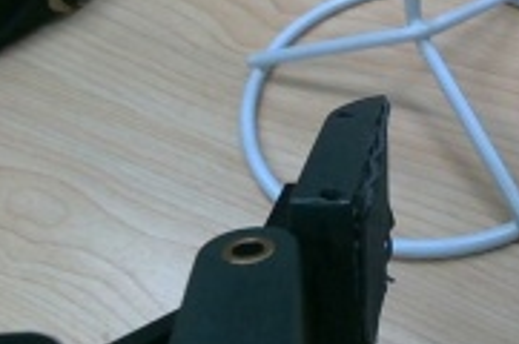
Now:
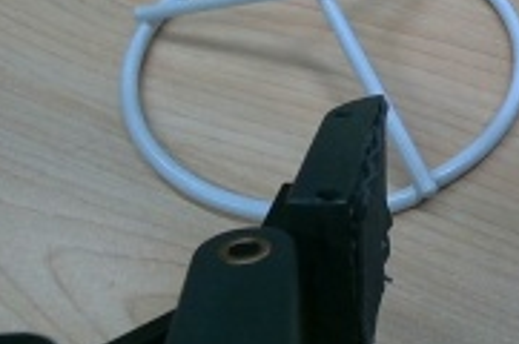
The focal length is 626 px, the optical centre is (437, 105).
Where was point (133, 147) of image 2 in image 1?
[255, 184]
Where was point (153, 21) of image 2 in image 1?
[264, 67]
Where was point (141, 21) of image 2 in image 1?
[254, 67]
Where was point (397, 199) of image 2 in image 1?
[501, 233]
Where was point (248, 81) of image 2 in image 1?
hidden
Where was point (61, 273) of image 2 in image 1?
hidden
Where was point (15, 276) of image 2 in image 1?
[163, 302]
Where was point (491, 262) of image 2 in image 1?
out of view
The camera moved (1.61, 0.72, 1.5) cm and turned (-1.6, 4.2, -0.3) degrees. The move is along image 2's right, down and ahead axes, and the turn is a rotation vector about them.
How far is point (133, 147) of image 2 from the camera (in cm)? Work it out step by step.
Match in image 1: (255, 184)
Lens distortion: small
With the camera's turn undone = (255, 184) rotated by (1.6, -4.2, 0.3) degrees = (204, 167)
Parallax in x = 204 − 133 = 71 px
Pixels from centre = 204 − 437 = -233 px
Depth = (focal length × move right − pixels from centre × move ahead) / parallax = (626 × 1.61 − (-233) × 1.5) / 71 = (1007.86 − (-349.5)) / 71 = 1357.36 / 71 = 19.1 cm
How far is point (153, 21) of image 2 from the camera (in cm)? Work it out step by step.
Match in image 1: (264, 67)
Lens distortion: small
With the camera's turn undone = (264, 67) rotated by (1.6, -4.2, 0.3) degrees = (213, 47)
Parallax in x = 213 − 153 = 60 px
Pixels from centre = 213 − 437 = -224 px
Depth = (focal length × move right − pixels from centre × move ahead) / parallax = (626 × 1.61 − (-224) × 1.5) / 60 = (1007.86 − (-336)) / 60 = 1343.86 / 60 = 22.4 cm
